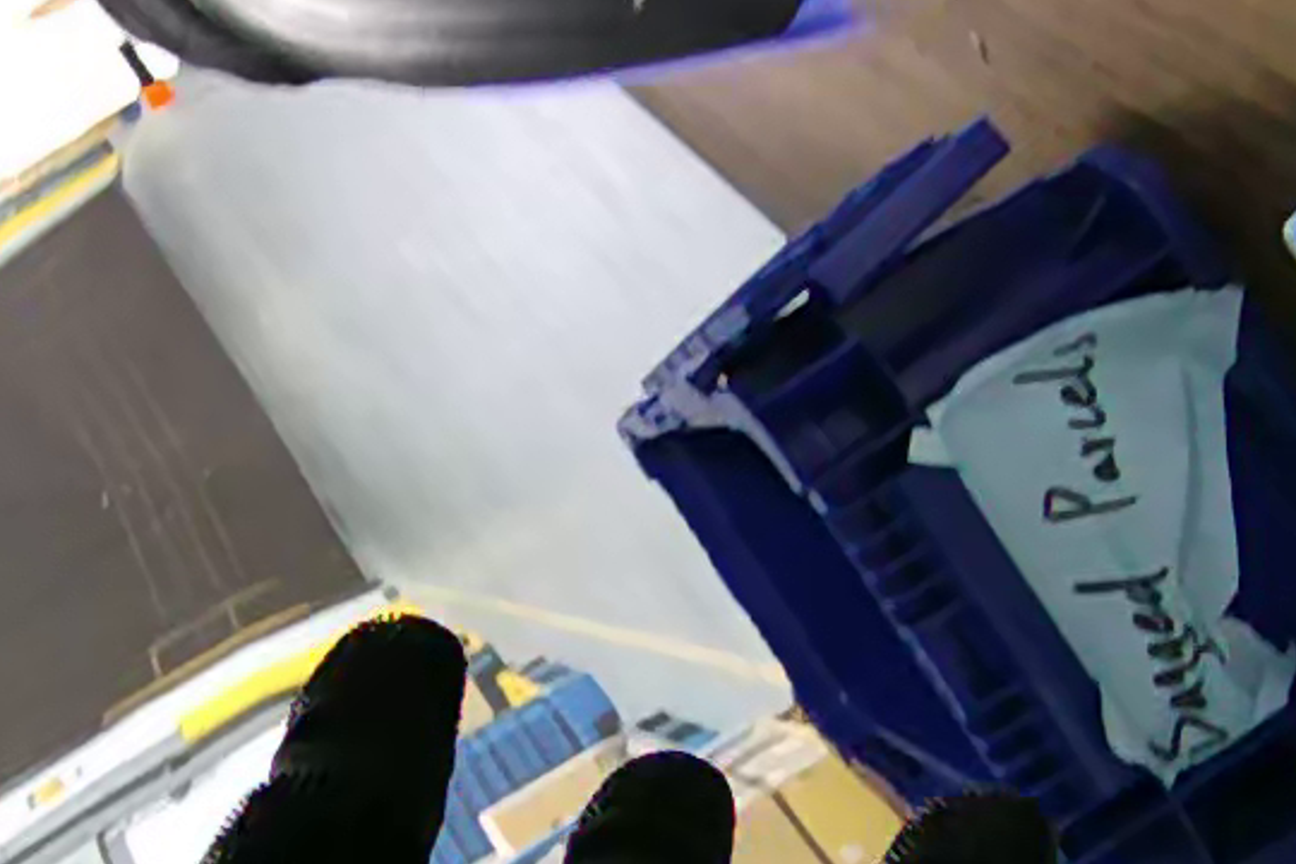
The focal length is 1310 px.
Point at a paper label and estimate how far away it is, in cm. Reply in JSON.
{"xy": [1074, 428], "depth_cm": 36.4}
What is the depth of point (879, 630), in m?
0.603
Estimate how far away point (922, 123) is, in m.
0.503
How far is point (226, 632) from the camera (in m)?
0.761
